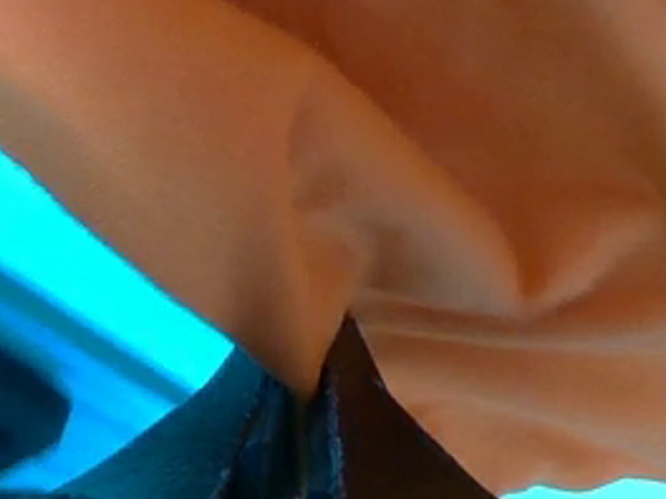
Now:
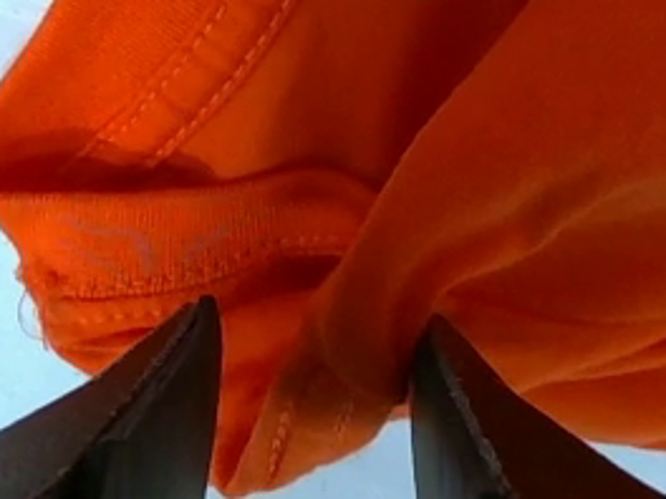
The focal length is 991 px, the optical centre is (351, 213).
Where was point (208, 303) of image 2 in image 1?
moved
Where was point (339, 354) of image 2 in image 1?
moved
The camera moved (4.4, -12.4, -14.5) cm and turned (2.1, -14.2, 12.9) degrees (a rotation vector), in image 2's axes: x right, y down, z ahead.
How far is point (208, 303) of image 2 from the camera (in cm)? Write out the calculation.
Same point in image 1: it moved, so can't triangulate
Estimated depth ≈ 14.6 cm
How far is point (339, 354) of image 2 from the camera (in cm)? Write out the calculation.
Same point in image 1: it moved, so can't triangulate
Estimated depth ≈ 14.5 cm
